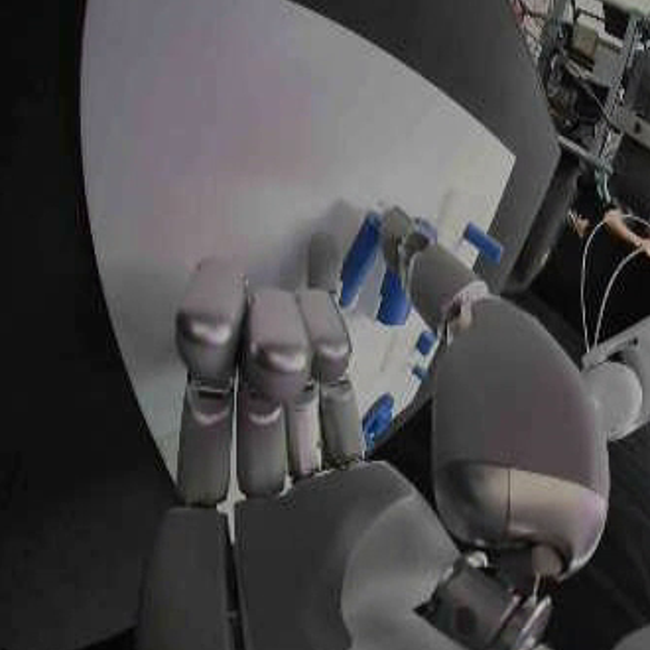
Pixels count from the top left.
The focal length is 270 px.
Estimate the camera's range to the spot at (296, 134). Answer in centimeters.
Somewhere near 9.8cm.
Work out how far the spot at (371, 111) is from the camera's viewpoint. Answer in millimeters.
109mm from the camera.
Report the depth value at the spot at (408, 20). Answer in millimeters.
About 90mm from the camera.
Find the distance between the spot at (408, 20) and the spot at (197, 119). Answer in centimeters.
It's about 10.5cm.
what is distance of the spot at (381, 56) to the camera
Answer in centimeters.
The spot at (381, 56) sits about 9.4cm away.
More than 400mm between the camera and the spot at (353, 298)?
No.
